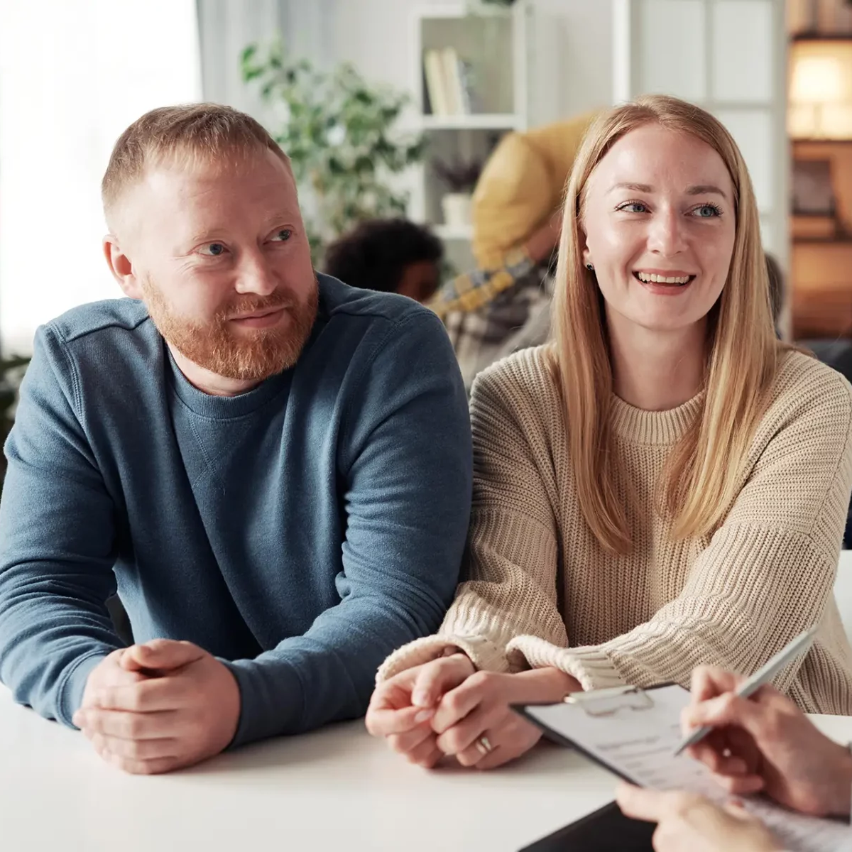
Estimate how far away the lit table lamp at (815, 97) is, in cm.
598.8
